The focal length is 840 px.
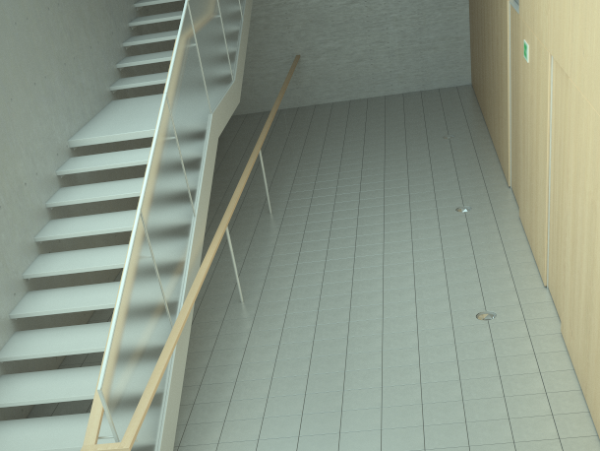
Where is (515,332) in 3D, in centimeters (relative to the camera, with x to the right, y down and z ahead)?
(191, 90, 741)

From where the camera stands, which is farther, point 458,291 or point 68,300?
point 458,291

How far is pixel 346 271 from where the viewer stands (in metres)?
9.30

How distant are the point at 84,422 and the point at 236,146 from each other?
902 cm

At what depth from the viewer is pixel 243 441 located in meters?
6.40

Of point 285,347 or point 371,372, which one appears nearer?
point 371,372

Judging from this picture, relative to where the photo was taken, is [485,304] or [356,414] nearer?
[356,414]

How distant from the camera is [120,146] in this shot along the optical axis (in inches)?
440

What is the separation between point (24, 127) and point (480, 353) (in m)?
4.69

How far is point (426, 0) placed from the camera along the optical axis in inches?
637

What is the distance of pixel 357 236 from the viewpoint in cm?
1022

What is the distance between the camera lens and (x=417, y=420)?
20.7 feet

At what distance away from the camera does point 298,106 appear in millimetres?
16953

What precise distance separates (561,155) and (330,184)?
5317 millimetres

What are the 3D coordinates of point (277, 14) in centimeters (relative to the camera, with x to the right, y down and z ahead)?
(-36, -347, 1648)

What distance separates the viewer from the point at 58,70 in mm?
9634

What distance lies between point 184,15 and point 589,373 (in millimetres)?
5058

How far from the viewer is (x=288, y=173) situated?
1305 cm

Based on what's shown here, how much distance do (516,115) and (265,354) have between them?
14.1 ft

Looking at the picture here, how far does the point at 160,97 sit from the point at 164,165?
3.72 m

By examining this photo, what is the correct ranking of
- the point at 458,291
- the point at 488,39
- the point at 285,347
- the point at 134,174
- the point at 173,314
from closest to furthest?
the point at 173,314 → the point at 285,347 → the point at 458,291 → the point at 134,174 → the point at 488,39

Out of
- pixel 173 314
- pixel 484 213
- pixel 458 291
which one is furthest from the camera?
pixel 484 213

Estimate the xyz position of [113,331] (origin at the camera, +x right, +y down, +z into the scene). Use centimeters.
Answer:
(-120, 66, 548)
